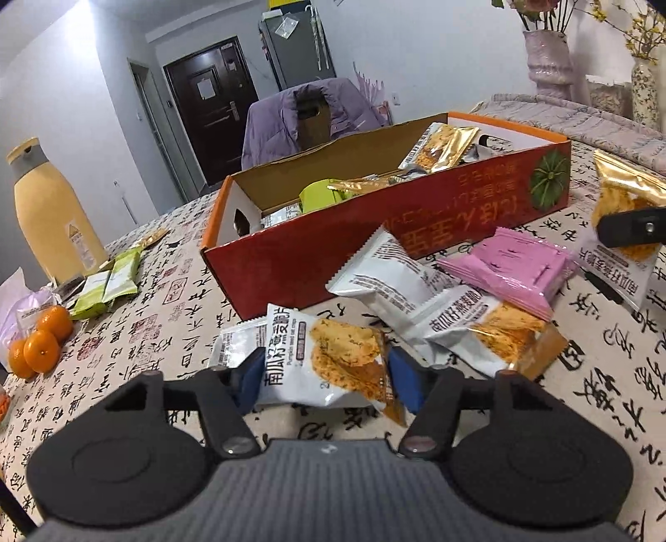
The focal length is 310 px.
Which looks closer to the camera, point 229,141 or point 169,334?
point 169,334

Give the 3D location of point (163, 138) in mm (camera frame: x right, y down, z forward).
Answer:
(-1994, -1666, 3058)

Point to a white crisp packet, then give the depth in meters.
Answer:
(329, 359), 0.144 meters

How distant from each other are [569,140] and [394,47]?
1707 millimetres

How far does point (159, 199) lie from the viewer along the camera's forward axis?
99.42 inches

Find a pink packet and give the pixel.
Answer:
(516, 267)

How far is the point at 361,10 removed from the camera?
4.846ft

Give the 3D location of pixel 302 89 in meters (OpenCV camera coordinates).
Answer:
(-0.106, -0.722, 1.035)

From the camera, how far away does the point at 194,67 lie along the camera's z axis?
342.3 cm

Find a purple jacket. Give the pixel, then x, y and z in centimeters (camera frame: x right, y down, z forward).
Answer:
(276, 124), at (-20.8, -59.2, 108.4)

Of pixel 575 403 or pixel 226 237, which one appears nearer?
pixel 575 403

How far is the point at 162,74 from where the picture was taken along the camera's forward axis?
3.282 meters

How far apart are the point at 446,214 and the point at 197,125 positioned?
15.594 ft

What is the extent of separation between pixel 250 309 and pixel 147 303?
177mm

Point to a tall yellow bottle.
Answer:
[50, 209]

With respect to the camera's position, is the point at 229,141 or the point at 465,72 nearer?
the point at 465,72

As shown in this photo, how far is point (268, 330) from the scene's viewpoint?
0.152 meters

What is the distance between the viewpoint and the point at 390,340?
175mm

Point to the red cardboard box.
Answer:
[340,239]

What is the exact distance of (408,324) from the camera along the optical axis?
0.523ft

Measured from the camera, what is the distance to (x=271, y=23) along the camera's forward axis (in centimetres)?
216.8

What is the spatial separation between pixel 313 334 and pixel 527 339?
10.4cm
